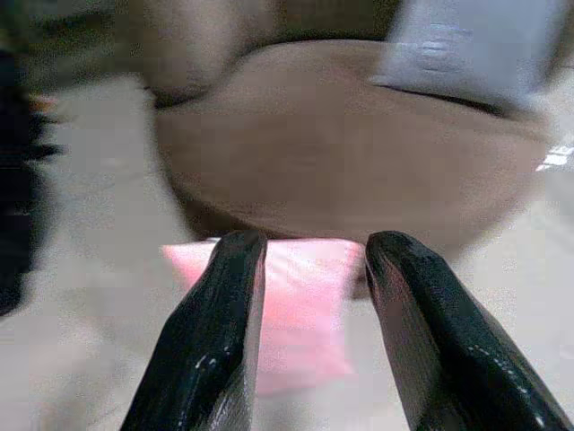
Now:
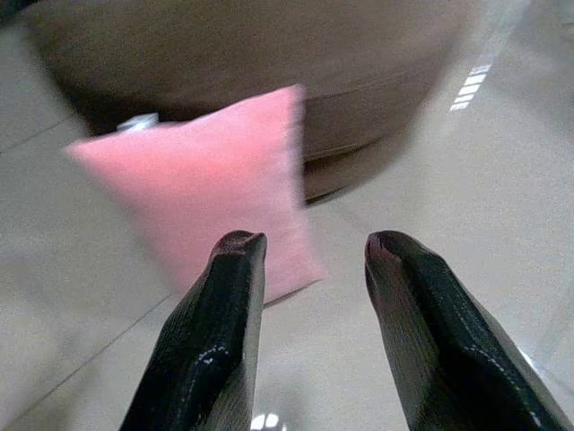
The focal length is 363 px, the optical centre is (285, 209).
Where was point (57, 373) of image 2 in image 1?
[107, 404]
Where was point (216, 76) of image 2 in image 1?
[290, 214]
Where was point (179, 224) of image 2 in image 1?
hidden
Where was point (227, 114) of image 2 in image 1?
[293, 253]
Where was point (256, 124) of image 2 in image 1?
[315, 269]
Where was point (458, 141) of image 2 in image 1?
[508, 261]
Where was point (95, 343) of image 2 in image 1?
hidden
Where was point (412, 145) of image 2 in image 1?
[460, 255]
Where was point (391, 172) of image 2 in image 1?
hidden
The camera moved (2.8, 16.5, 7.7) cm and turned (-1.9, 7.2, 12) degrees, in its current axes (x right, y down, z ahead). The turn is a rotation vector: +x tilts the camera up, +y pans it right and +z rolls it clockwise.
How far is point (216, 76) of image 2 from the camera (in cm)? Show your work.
Same point in image 1: (290, 214)
Lens distortion: small
Corrected for the turn = (290, 214) rotated by (1.9, -7.2, -12) degrees = (244, 206)
Disparity in y = 206 − 76 = 130 px
Pixels from centre = 206 − 209 = -3 px
Depth = (focal length × move down − pixels from centre × move ahead) / disparity = (363 × 16.5 − (-3) × 7.7) / 130 = (5989.5 − (-23.1)) / 130 = 6012.6 / 130 = 46.3 cm
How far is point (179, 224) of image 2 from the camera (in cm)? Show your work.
Same point in image 1: hidden, so can't triangulate
Depth ≈ 46.6 cm
